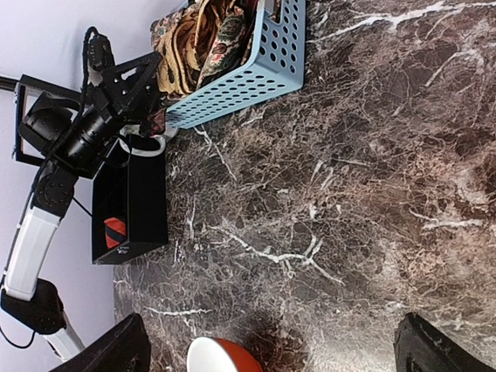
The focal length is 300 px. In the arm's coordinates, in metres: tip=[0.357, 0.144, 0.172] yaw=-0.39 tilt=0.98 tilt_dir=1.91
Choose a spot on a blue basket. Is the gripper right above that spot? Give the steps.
Blue basket: pixel (272, 73)
Where the gripper would land: (419, 280)
Offset right in the picture ≈ -0.106 m
Offset up in the picture ≈ 0.200 m
Picture right, in the arm's axes = (cos(yaw), sin(yaw)) = (cos(-0.39), sin(-0.39)) = (0.925, -0.380)
Picture up, in the arm's axes = (-sin(yaw), cos(yaw)) = (0.380, 0.925)
Move = offset right × picture right + offset up × picture up = -0.106 × (0.925, -0.380) + 0.200 × (0.380, 0.925) = (-0.022, 0.225) m
Target = tip + move = (0.357, 0.144) + (-0.022, 0.225) = (0.335, 0.369) m
Length of the move = √((-0.022)² + 0.225²) = 0.226 m
Lined up (within 0.02 m)? 0.226 ≥ 0.02, so no
